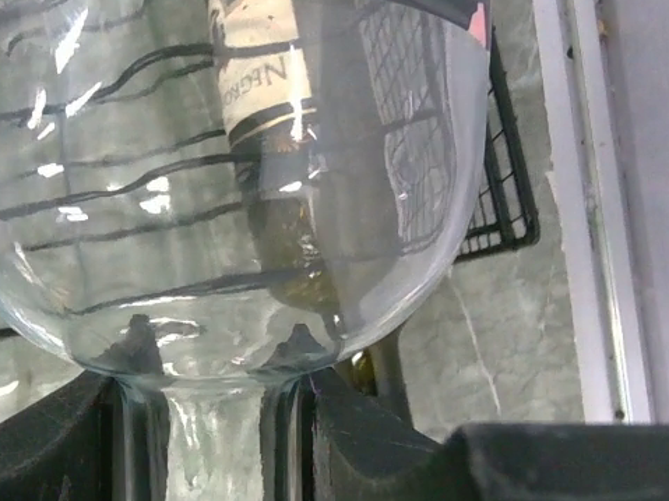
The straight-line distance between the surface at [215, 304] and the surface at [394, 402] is 17.9 cm.
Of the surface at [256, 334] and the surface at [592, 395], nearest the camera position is the surface at [256, 334].
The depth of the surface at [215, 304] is 8.7 cm.
